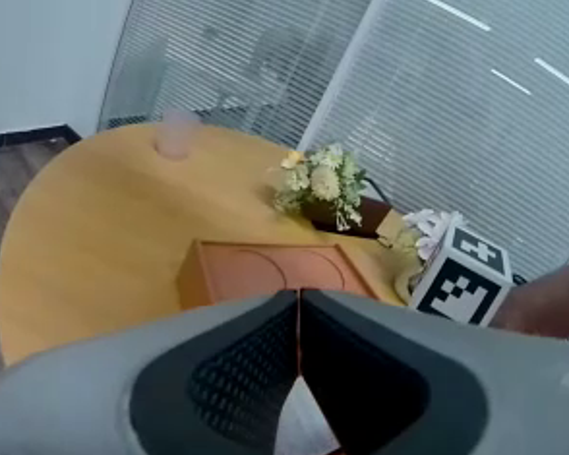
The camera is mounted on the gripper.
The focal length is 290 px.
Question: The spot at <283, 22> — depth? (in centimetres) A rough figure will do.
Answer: 92 centimetres

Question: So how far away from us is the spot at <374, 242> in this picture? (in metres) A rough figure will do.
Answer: 0.73 metres

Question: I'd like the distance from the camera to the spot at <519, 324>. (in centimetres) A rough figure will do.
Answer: 21 centimetres

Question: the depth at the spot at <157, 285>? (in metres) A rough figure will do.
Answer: 0.39 metres

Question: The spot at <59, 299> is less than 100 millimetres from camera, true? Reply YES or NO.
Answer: NO

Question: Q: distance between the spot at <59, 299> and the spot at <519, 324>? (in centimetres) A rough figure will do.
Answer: 46 centimetres

